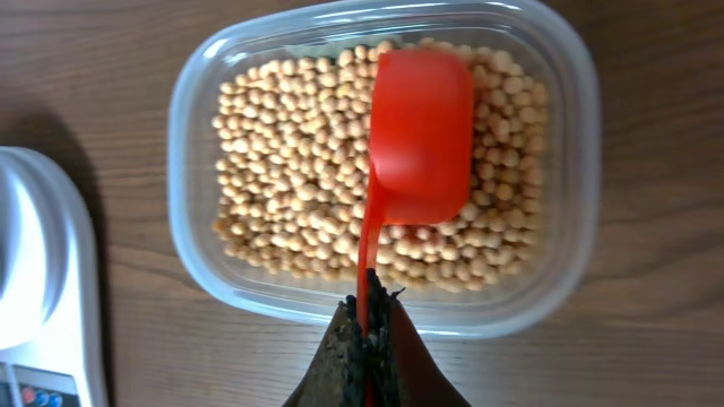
**What's the depth to point (470,268)?**
14.0 cm

**is point (700,191) nearer to camera compared to point (155,88)**
yep

**Quick check: how far is point (470,268) from point (388,279)?**
3.2 cm

**Which one is less deep in the scene, point (173,132) or point (74,310)?**
point (173,132)

**How far into the scene is point (320,254), counting from the camera?**
15.2 cm

**From the camera's point of view, is point (388,279) more than 10 cm away?**
yep

